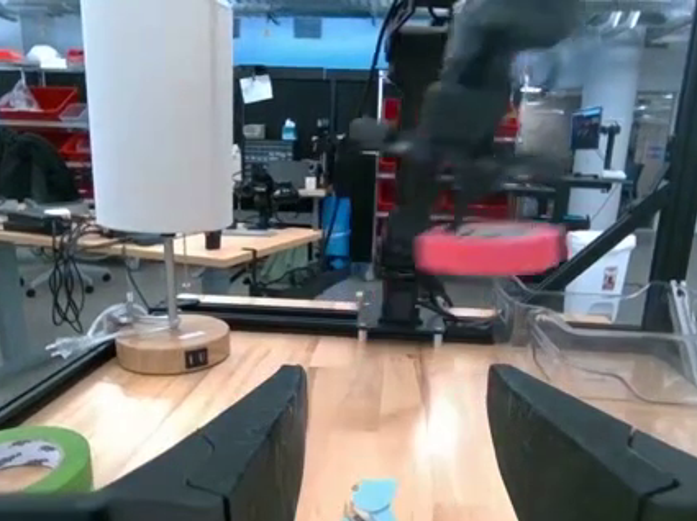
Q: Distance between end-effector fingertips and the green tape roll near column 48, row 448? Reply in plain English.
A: The gap from the gripper tips to the green tape roll near column 48, row 448 is around 0.423 meters.
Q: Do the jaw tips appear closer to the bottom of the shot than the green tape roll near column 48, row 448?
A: No.
